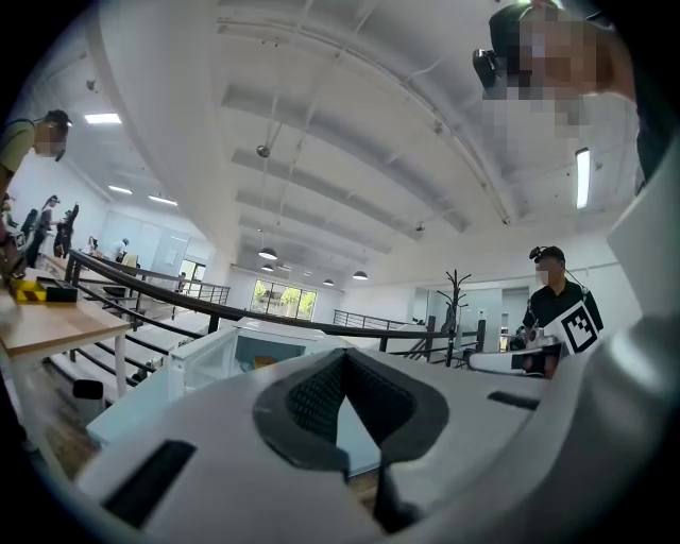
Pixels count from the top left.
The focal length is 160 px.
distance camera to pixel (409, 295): 500.8 cm
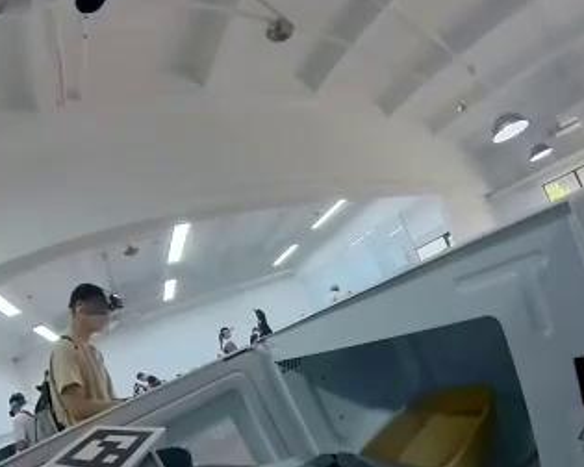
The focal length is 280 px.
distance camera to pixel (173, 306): 530.2 cm
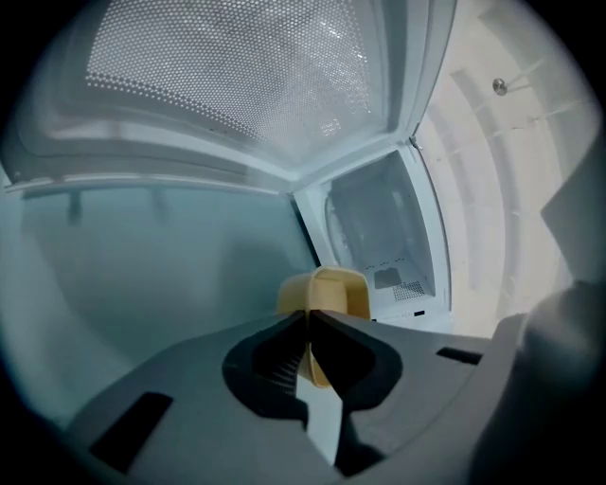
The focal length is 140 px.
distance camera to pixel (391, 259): 44.1 cm
